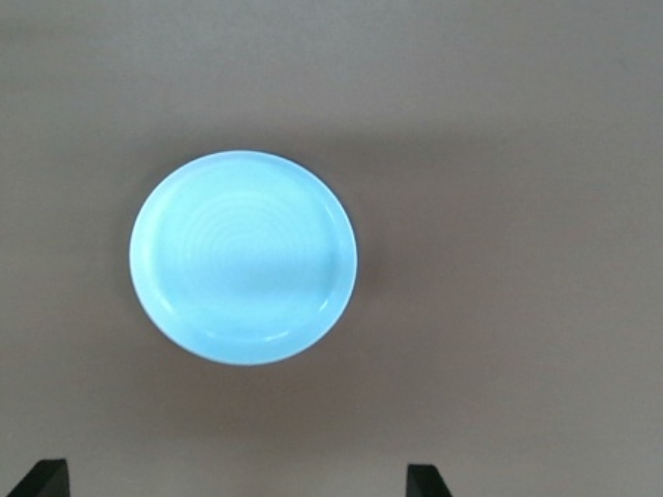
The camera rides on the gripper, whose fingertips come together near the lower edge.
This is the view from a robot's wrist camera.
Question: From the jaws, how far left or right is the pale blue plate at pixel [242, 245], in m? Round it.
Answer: 0.02m to the left

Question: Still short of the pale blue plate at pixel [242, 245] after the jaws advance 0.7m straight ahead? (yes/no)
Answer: No

